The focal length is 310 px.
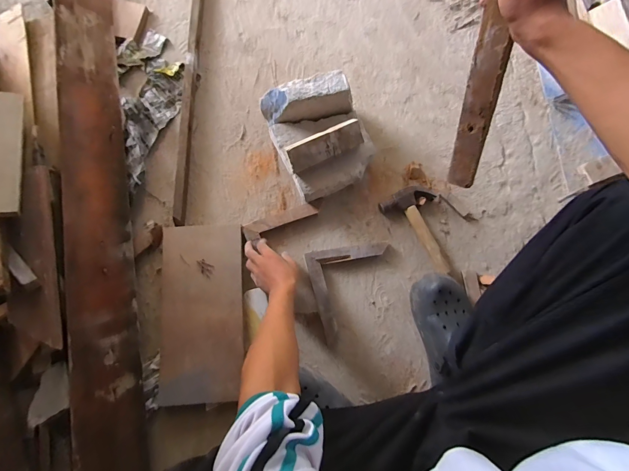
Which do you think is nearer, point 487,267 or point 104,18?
point 487,267

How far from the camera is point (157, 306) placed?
708mm

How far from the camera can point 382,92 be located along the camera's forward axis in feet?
2.668

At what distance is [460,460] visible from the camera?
0.333 meters

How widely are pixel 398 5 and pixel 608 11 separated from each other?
0.514 m

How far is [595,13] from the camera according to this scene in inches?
31.65

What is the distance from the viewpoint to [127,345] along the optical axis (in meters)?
0.642

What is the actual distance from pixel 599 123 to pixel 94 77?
96.4 cm

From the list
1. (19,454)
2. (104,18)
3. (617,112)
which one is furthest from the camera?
(104,18)

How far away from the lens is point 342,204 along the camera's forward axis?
2.488ft

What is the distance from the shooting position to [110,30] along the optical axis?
814 millimetres

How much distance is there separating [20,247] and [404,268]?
767 mm

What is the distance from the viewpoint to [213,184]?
0.761 m

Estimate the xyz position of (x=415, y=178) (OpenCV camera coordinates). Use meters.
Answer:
(0.244, -0.137, 0.757)

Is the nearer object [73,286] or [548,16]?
[548,16]

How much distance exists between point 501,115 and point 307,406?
81.9 cm

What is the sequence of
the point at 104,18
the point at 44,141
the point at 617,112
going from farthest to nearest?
the point at 104,18 → the point at 44,141 → the point at 617,112

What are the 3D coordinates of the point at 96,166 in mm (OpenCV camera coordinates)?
(-478, -152, 691)

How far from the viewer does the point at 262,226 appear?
712 millimetres

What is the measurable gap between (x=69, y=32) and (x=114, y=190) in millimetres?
404

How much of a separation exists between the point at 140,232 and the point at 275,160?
0.357 metres

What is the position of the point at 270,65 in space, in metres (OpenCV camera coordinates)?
(-0.116, -0.452, 0.833)

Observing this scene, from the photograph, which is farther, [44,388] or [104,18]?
[104,18]
